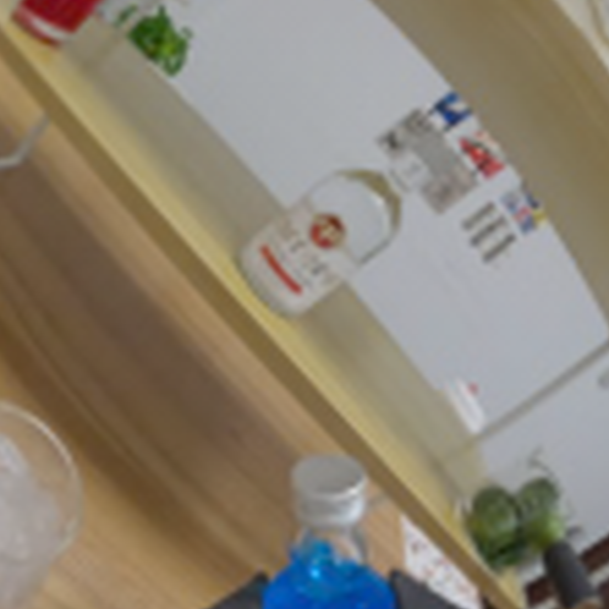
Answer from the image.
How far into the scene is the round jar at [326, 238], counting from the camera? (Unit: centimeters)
It's roughly 18.4 cm from the lens.
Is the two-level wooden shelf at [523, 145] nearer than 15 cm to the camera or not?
no
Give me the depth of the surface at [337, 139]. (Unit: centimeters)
Looks like 190.5 cm.
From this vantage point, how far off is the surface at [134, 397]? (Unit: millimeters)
Maybe 333 mm.
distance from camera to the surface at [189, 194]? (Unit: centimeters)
Maybe 21.0 cm.
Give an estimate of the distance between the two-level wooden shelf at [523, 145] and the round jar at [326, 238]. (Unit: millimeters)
176 mm
